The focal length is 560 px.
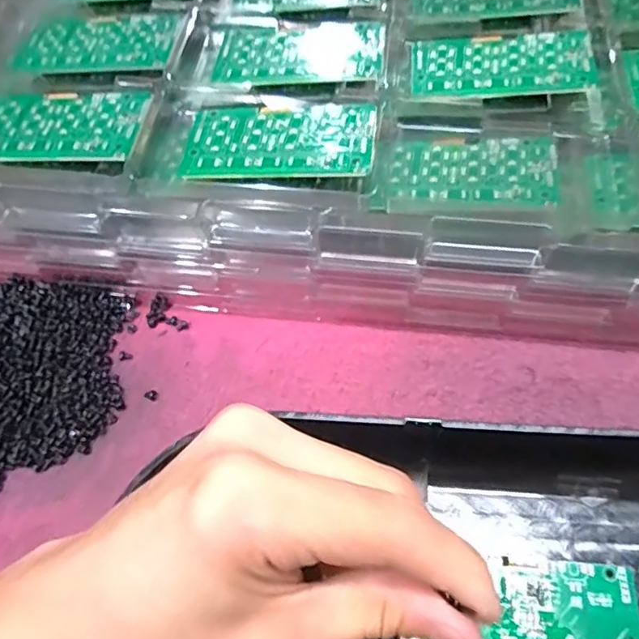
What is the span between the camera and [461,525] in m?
0.247

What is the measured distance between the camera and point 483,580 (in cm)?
14.6

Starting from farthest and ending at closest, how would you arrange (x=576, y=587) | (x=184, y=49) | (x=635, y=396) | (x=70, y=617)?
(x=184, y=49)
(x=635, y=396)
(x=576, y=587)
(x=70, y=617)

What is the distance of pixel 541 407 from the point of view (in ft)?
0.909

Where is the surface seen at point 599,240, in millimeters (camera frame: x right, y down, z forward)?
(129, -36, 255)

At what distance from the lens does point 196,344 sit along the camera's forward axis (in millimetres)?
302

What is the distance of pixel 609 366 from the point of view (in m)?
0.286

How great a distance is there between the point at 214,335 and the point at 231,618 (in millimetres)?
181

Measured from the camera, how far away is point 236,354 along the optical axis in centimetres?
29.8

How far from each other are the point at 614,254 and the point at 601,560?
0.133m

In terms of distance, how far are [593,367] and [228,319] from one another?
0.194 m

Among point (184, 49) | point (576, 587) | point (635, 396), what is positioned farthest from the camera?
point (184, 49)

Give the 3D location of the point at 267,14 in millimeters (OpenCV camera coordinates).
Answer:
(-31, -183, 334)

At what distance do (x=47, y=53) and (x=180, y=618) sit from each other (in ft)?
1.043

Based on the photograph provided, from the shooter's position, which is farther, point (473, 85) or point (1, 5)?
point (1, 5)

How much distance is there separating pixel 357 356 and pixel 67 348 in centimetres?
15.3

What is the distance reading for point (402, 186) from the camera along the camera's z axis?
0.917ft

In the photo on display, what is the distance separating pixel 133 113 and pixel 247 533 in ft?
0.769

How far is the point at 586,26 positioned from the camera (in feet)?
1.013

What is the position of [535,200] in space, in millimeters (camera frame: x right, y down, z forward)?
(104, -57, 269)

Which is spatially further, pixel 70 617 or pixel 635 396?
pixel 635 396

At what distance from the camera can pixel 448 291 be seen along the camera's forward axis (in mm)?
278

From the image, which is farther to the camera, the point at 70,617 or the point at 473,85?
the point at 473,85
